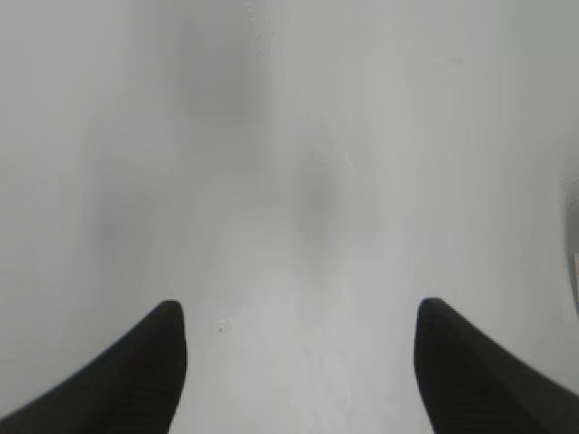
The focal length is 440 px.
Question: Under 18 inches from the camera, the spot at (521, 263)? Write 1 for yes and 0 for no.
Answer: 1

Question: What is the depth value of the spot at (487, 109)? Tell me briefly.
Answer: I'd estimate 11.0 inches.

Question: What's the depth of the spot at (241, 279) in this frame? Tell me briefly.
Answer: About 11.0 inches from the camera.

Question: Tell me the distance between the spot at (77, 153) and the spot at (241, 279). Tell me briefly.
Answer: Looks like 5.3 inches.

Question: Camera-to-spot at (345, 253) range? Tell me briefly.
Answer: Depth: 10.9 inches.

Question: What depth does the camera see the spot at (77, 153) at? Tell me briefly.
Answer: It's 11.4 inches away.

